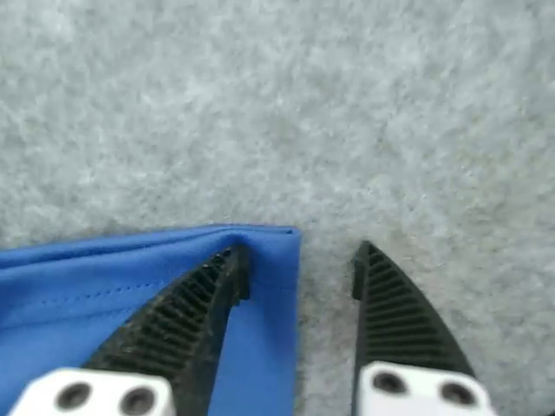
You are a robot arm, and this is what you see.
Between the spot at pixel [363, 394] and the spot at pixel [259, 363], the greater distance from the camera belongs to the spot at pixel [259, 363].
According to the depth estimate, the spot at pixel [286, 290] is 12.3 cm from the camera.
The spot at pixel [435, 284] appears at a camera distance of 12.7 cm.
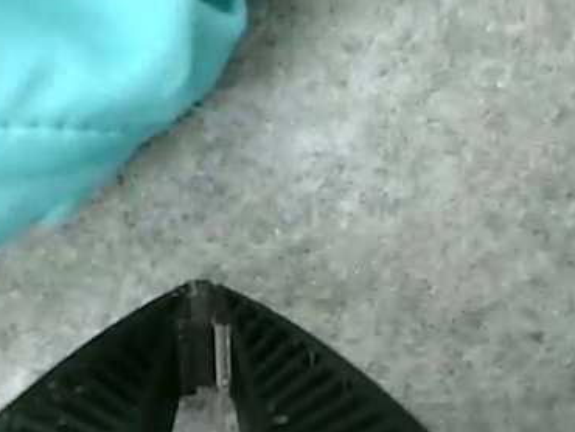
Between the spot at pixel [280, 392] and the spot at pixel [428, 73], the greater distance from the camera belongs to the spot at pixel [428, 73].
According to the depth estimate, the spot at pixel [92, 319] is 12.0 cm from the camera.
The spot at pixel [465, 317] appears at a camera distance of 12.5 cm.
